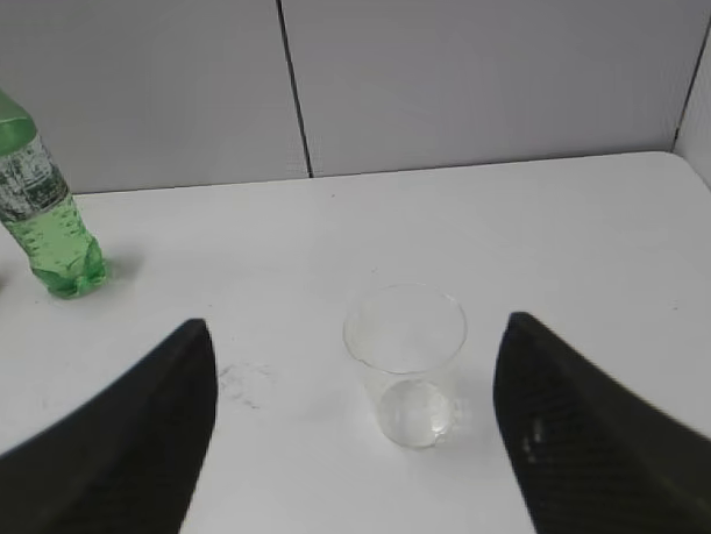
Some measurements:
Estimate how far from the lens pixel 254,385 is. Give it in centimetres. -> It's about 43.4 cm away.
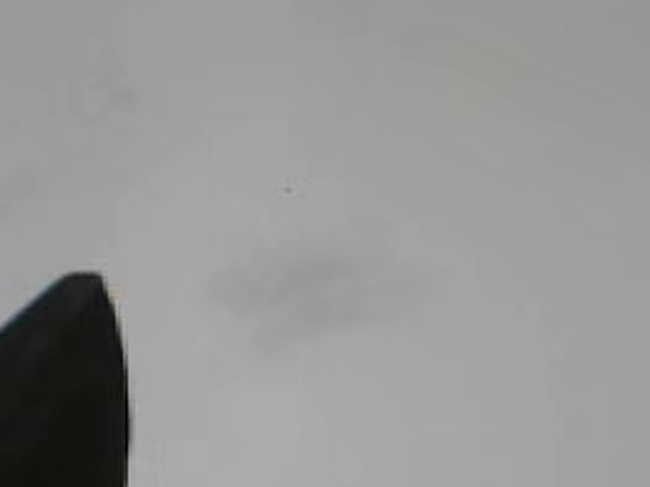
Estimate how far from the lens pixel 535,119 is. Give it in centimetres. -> It's about 40.2 cm away.
